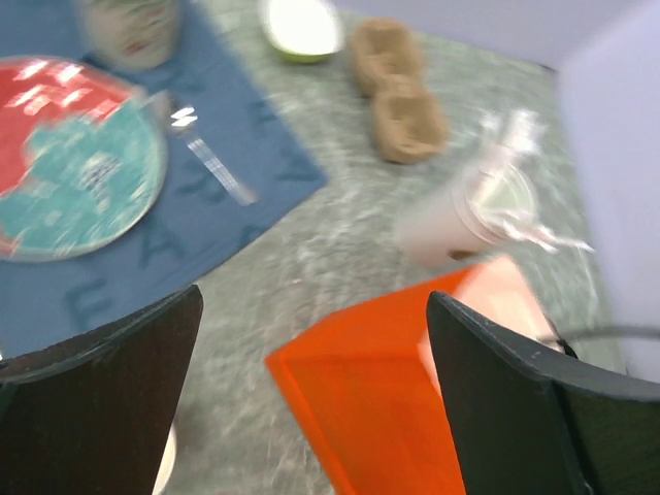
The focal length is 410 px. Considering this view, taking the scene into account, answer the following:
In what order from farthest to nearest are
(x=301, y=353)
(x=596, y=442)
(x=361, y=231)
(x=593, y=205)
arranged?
(x=593, y=205) > (x=361, y=231) > (x=301, y=353) > (x=596, y=442)

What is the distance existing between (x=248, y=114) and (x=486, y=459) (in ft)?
1.698

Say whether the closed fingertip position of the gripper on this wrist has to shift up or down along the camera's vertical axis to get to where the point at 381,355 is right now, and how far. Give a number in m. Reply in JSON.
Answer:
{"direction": "down", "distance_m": 0.050}

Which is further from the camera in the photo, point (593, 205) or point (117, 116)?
point (593, 205)

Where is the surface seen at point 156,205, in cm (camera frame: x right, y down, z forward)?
(-19.6, -5.0, 45.7)

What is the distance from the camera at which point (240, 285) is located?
18.70 inches

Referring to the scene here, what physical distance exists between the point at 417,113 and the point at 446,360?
535 millimetres

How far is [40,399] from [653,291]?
0.889 m

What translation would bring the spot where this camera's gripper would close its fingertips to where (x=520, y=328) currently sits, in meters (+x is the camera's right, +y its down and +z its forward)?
(0.133, 0.034, 0.116)

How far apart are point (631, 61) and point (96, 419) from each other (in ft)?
3.150

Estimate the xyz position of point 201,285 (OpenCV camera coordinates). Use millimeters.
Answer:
(-144, 40, 458)

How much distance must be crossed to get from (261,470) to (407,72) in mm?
563

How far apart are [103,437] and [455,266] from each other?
0.572 meters

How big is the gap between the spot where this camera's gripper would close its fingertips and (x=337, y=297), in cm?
37.3

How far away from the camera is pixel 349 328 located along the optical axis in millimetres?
347

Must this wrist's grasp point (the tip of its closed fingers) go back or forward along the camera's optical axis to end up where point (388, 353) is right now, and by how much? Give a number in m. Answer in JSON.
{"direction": "forward", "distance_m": 0.102}

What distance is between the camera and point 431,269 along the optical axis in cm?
58.7

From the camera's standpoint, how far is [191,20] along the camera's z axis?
1.767ft

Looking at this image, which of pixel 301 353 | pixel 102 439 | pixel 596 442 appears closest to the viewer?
pixel 596 442

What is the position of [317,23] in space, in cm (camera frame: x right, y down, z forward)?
(-1.6, -32.4, 57.2)

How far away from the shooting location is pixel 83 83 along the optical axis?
444 mm

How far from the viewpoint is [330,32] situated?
1.886 feet

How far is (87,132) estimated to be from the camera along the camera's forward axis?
44.1 cm

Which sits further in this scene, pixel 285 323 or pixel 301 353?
pixel 285 323

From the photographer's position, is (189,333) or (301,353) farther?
(301,353)

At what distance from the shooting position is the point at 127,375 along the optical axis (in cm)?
9.6

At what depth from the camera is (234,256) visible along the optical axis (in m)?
0.481
